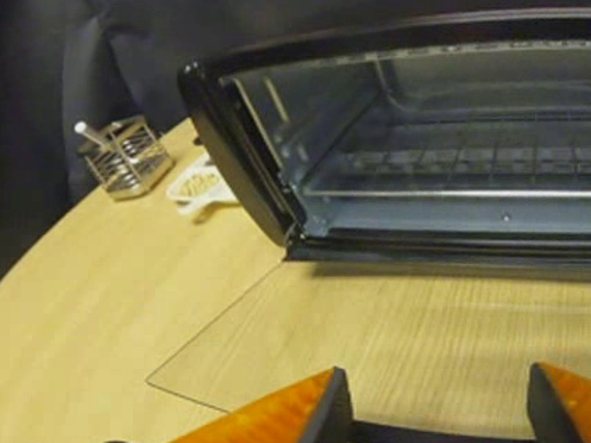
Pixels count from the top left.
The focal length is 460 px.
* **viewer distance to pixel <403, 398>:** 242 mm
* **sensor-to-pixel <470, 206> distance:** 297 mm
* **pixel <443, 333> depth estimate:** 263 mm
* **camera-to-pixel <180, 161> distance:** 631 mm
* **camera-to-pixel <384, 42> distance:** 192 mm
